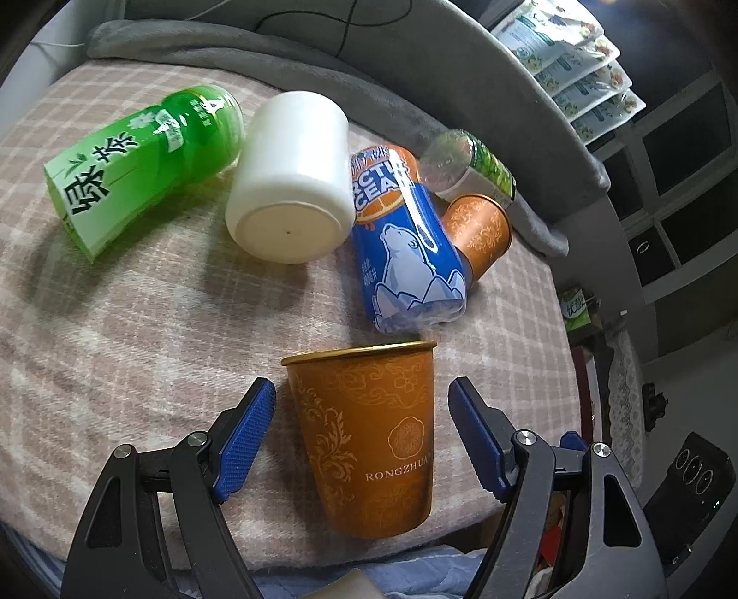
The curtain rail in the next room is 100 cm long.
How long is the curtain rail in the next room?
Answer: The curtain rail is 100 cm long.
Is the spot at [316, 172] further away from the camera than the blue bottle at [405, 244]? Return JSON.
Answer: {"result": false}
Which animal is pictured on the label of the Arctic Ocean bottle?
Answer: The label shows a white polar bear.
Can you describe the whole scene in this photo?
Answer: A gripper with two dark fingers is reaching towards a patterned cup on a checked fabric surface. Several bottles, a plain white container and another cup lie behind it. A padded grey edge runs along the back, with a window and some stacked packets beyond.
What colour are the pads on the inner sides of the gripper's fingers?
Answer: The pads are blue.
Distance of the orange paper cup at [376, 438] from the lens in mm? Return JSON.
Answer: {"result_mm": 96}
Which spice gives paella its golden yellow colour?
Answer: Saffron
